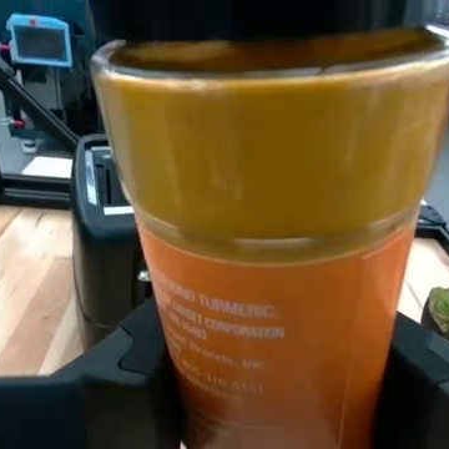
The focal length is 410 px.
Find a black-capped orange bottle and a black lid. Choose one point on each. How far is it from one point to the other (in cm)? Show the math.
Black-capped orange bottle: pixel (276, 105), depth ≈ 4.2 cm
Black lid: pixel (129, 19), depth ≈ 4.8 cm
Offset in the image plane ≈ 2.1 cm
Depth offset = 4.8 - 4.2 = 0.6 cm
Distance = √(offset in the image plane² + depth offset²) = √(2.1² + 0.6²) = 2.2 cm
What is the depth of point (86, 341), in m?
0.389
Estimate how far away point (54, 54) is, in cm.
212.0
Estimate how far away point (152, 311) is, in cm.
8.1
